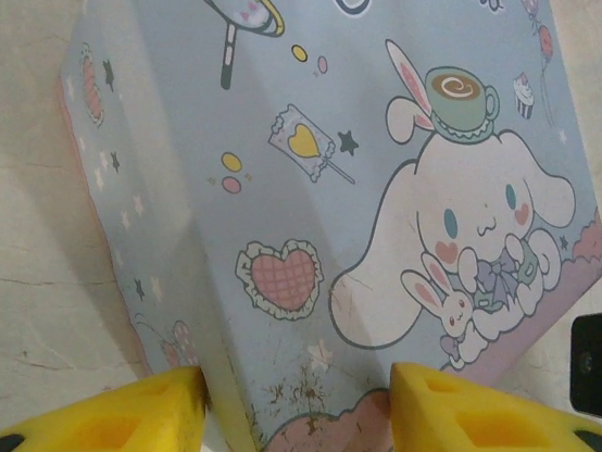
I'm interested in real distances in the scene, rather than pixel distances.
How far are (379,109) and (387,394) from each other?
66mm

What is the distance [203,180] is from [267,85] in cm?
2.4

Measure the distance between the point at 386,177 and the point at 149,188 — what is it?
54mm

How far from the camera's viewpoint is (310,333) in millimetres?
83

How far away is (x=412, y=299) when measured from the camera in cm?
10.3

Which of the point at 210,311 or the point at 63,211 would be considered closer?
the point at 210,311

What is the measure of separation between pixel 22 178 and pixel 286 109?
3.34 inches

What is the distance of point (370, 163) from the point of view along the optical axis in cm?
9.9

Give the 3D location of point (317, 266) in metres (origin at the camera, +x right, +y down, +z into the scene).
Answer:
(0.003, 0.008, 0.087)

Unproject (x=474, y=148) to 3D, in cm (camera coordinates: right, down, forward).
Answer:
(5.1, -2.3, 12.5)

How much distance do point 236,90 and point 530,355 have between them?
0.275 meters

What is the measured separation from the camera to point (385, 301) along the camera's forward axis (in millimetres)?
97

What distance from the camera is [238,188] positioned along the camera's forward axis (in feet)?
0.259

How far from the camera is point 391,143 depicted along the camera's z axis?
0.105 meters

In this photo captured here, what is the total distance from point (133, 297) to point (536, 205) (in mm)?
131

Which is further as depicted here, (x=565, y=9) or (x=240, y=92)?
(x=565, y=9)

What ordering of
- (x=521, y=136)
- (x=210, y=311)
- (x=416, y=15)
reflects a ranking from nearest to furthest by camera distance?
(x=210, y=311) < (x=416, y=15) < (x=521, y=136)

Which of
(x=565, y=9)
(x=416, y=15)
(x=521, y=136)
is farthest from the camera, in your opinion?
(x=565, y=9)

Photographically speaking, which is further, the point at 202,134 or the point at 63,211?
the point at 63,211

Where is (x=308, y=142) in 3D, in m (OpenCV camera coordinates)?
(0.001, -0.017, 0.088)

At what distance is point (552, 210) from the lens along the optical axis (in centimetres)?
14.8

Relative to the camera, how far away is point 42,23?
129mm

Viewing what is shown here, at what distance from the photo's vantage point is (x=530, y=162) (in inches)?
5.64
